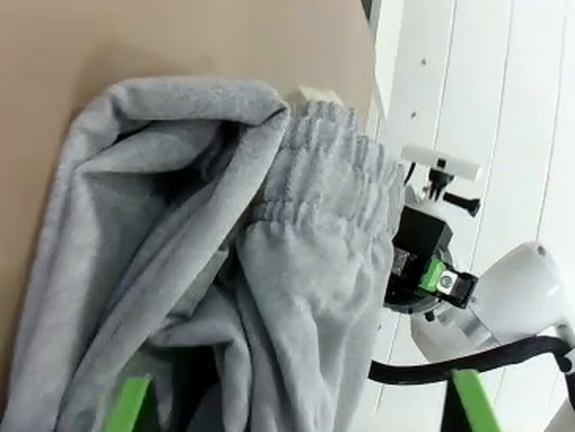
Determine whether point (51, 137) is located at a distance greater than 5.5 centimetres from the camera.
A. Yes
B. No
A.
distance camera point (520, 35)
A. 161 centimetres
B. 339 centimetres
A.
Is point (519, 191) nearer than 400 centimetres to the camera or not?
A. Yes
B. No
A.
